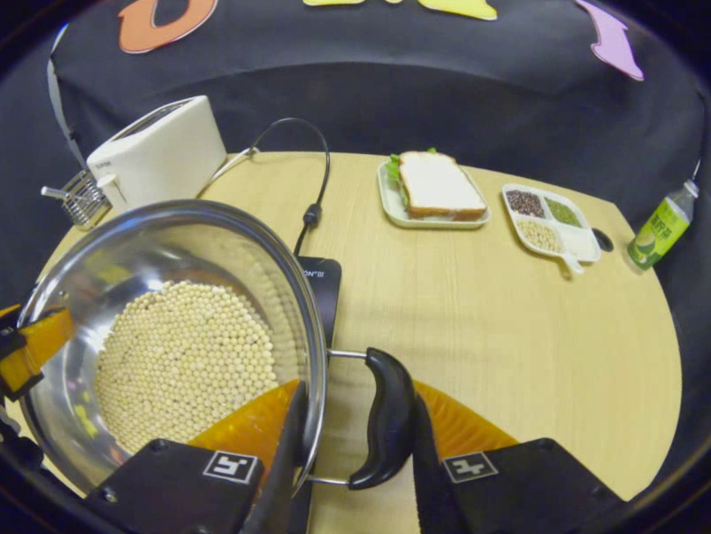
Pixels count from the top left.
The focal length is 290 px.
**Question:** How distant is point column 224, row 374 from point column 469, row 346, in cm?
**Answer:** Point column 224, row 374 lies at a distance from point column 469, row 346 of about 22.1 centimeters.

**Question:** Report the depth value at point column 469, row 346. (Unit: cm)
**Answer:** Along the camera's viewing axis, point column 469, row 346 is 25.4 centimeters out.

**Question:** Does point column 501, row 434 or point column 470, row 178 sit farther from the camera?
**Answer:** Between point column 470, row 178 and point column 501, row 434, the one that lies farther from the camera is point column 470, row 178.

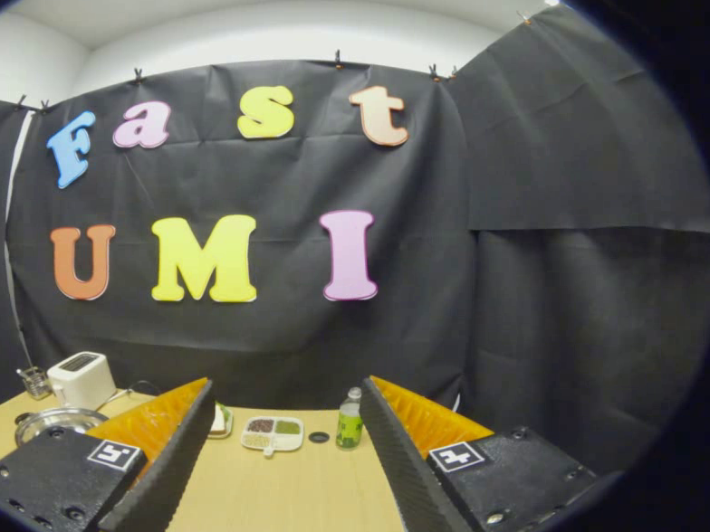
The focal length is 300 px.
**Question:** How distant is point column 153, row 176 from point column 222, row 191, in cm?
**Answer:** Point column 153, row 176 lies at a distance from point column 222, row 191 of about 27.3 centimeters.

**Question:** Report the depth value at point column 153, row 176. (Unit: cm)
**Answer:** Along the camera's viewing axis, point column 153, row 176 is 79.1 centimeters out.

